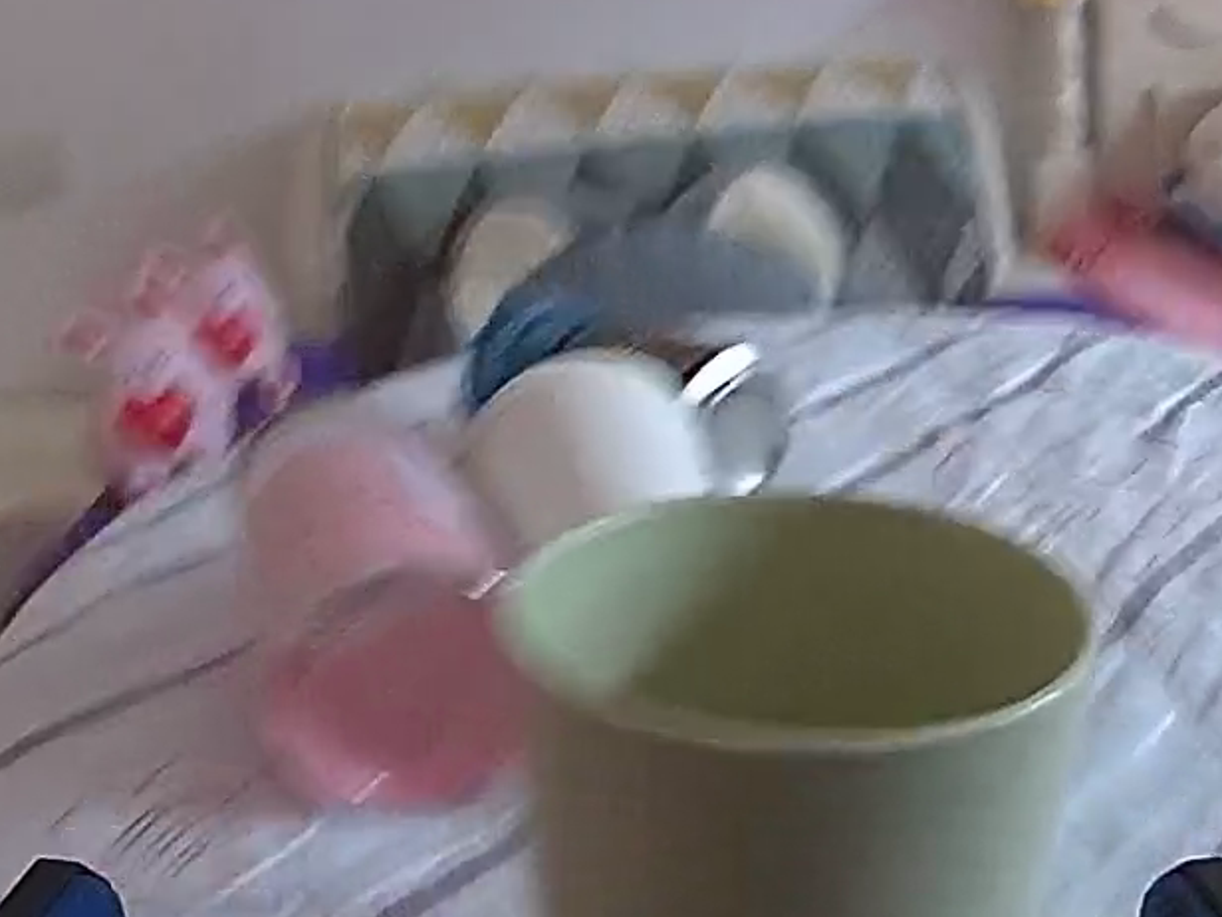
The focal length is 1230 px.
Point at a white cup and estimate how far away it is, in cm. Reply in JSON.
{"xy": [602, 433], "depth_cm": 33.7}
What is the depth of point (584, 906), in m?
0.149
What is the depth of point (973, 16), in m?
1.326
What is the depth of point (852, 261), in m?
1.179
